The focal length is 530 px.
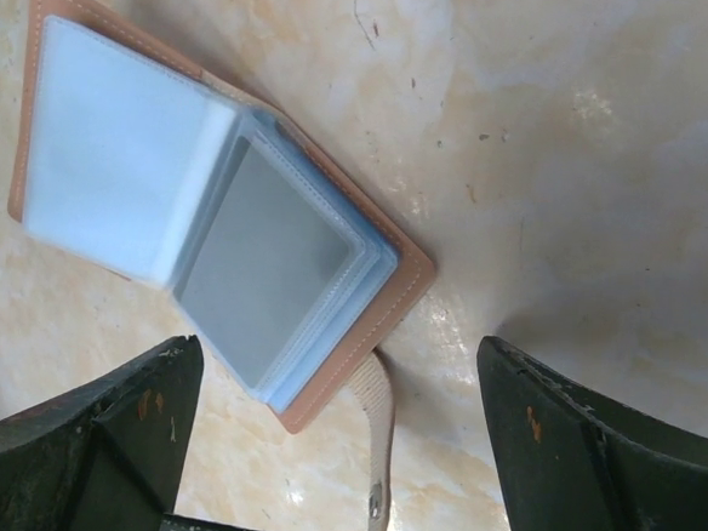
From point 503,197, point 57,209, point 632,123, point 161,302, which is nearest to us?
point 632,123

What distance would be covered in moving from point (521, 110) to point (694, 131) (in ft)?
0.123

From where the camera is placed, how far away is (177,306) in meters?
0.219

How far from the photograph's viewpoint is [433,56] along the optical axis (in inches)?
5.47

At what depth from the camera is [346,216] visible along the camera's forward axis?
0.516 feet

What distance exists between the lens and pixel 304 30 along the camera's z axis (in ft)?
0.524

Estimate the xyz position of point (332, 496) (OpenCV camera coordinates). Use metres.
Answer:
(-0.009, 0.097, 0.217)

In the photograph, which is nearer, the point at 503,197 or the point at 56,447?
the point at 56,447

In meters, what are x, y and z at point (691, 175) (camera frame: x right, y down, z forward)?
(0.073, -0.020, 0.114)

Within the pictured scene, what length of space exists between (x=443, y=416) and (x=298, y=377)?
5.6 centimetres

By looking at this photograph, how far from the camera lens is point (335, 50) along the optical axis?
0.155m

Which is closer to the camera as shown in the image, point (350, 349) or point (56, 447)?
point (56, 447)

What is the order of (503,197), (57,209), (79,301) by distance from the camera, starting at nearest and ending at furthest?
(503,197)
(57,209)
(79,301)

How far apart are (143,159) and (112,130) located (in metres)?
0.014

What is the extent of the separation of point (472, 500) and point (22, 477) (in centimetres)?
14.6

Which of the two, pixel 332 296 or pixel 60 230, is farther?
pixel 60 230

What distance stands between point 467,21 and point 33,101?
0.141 m

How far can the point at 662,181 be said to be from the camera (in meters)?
0.117

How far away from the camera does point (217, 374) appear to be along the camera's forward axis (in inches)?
9.43

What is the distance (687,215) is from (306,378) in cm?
13.2

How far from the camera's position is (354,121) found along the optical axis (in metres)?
0.159

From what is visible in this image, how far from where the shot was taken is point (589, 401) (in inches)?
3.74

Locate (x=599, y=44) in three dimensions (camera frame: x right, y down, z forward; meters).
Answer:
(0.054, -0.049, 0.117)
